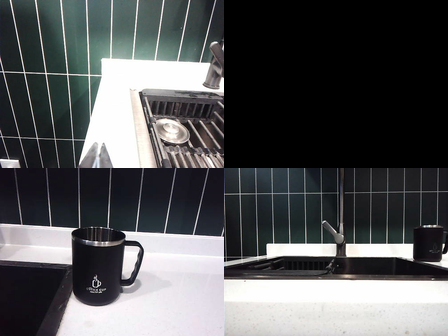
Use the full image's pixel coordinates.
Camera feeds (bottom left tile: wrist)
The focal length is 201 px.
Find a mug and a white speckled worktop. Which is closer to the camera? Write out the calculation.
Mug: pixel (97, 267), depth ~ 29.1 cm
White speckled worktop: pixel (178, 309), depth ~ 33.3 cm
Compare the depths: 29.1 < 33.3
Answer: mug
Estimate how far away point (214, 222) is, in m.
0.538
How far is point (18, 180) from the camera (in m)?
0.498
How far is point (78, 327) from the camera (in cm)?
28.4
